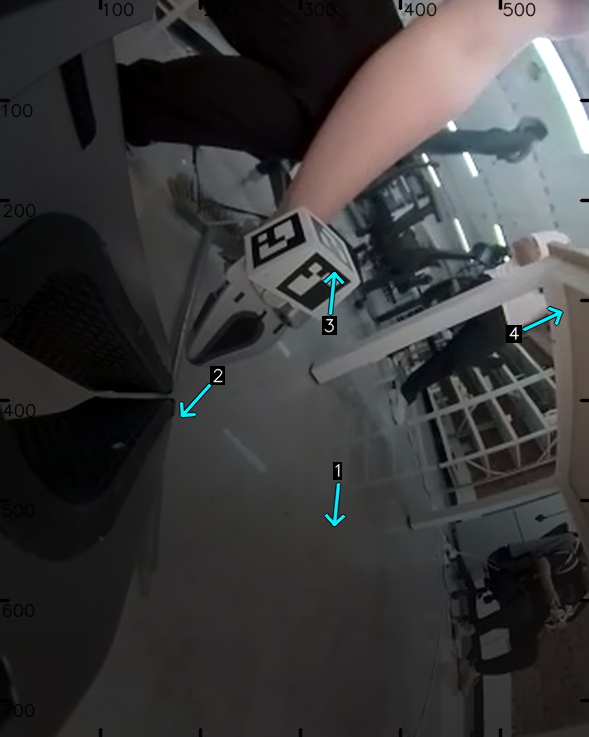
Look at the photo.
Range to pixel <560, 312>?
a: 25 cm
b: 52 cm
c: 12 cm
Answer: b
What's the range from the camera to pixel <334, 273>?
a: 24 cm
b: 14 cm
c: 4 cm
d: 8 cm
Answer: a
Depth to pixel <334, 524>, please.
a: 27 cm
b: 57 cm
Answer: b
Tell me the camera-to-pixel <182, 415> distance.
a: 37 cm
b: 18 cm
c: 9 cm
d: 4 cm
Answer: a
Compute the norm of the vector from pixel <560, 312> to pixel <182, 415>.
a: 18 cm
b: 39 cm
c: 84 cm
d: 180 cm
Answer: c
